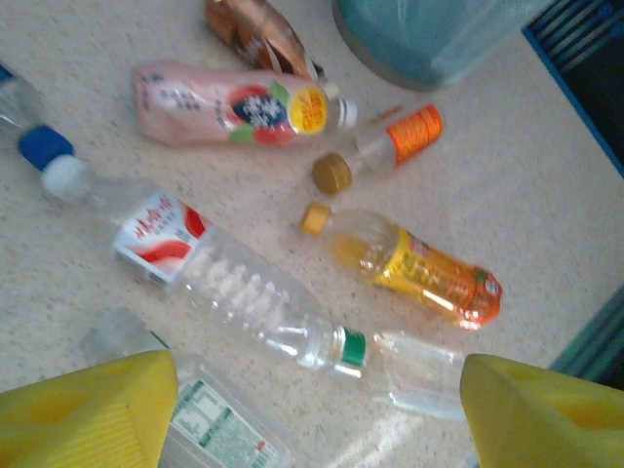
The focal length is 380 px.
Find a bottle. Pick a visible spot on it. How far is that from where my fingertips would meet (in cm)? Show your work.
Where the fingertips would meet: at (317, 372), depth: about 9.3 cm
Bottle: at (365, 243), depth: about 34.9 cm
Ahead = object depth - fingertip depth = 34.9 - 9.3 = 25.6 cm
Right of the fingertips: about 4.8 cm
Down from the fingertips: about -2.5 cm
Straight-line distance = sqrt(ahead^2 + right^2 + down^2) = sqrt(25.6^2 + 4.8^2 + (-2.5)^2) = 26.2 cm
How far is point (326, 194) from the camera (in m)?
0.400
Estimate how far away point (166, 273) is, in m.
0.264
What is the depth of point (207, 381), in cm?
25.3
